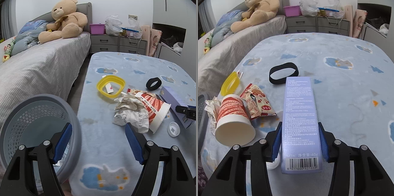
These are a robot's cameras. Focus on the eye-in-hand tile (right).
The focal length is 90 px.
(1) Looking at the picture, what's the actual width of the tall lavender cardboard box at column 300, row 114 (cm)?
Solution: 4.4 centimeters
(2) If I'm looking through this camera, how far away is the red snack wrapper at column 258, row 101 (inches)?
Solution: 5.8 inches
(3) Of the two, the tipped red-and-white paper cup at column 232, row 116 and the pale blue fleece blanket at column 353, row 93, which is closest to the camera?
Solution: the tipped red-and-white paper cup
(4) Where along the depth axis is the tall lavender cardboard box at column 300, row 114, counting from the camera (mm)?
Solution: 118 millimeters
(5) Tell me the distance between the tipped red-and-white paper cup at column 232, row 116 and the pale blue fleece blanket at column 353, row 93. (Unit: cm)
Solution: 22.3 centimeters
